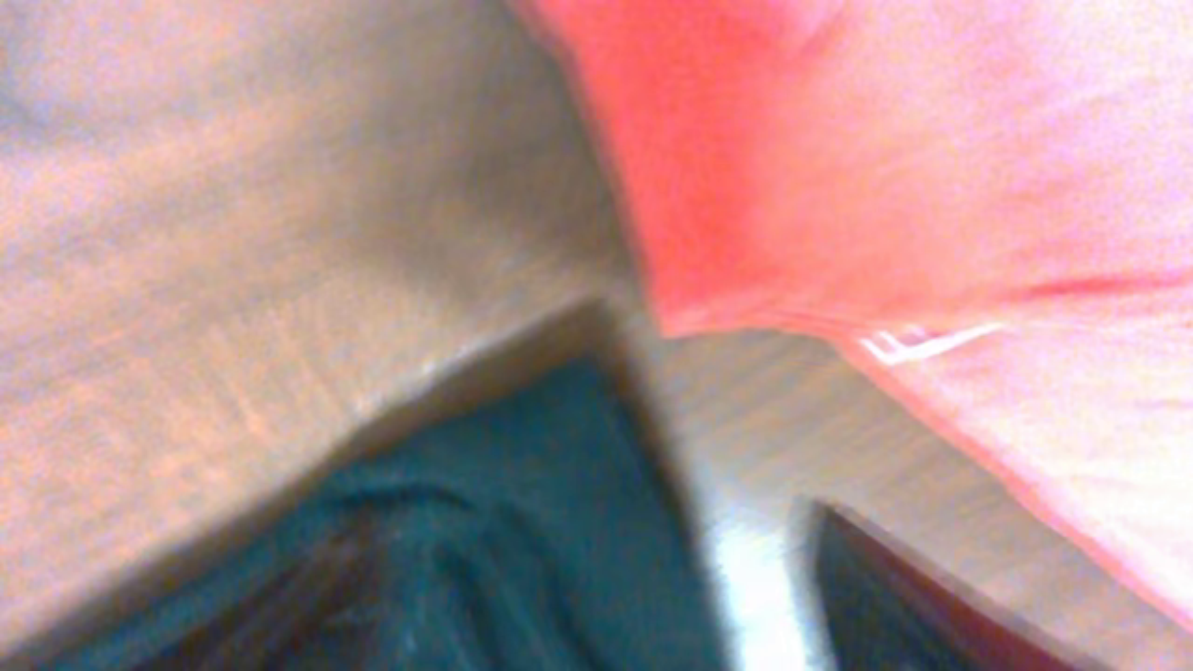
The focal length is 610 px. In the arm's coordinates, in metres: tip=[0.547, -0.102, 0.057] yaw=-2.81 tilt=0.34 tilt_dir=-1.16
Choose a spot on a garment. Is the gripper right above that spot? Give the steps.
Garment: pixel (481, 552)
Where the gripper would land: (599, 447)
Offset right in the picture: about -0.031 m
Offset up in the picture: about -0.029 m
Picture right, in the arm's axes = (cos(yaw), sin(yaw)) = (cos(-2.81), sin(-2.81)) = (-0.946, -0.326)
Picture up, in the arm's axes = (-sin(yaw), cos(yaw)) = (0.326, -0.946)
Move = offset right * picture right + offset up * picture up = -0.031 * (-0.946, -0.326) + (-0.029) * (0.326, -0.946) = (0.020, 0.038) m
New position = tip + move = (0.547, -0.102) + (0.020, 0.038) = (0.567, -0.064) m
Length of the move = sqrt(0.020^2 + 0.038^2) = 0.043 m
Lined up (within 0.02 m)? 0.043 >= 0.02, so no
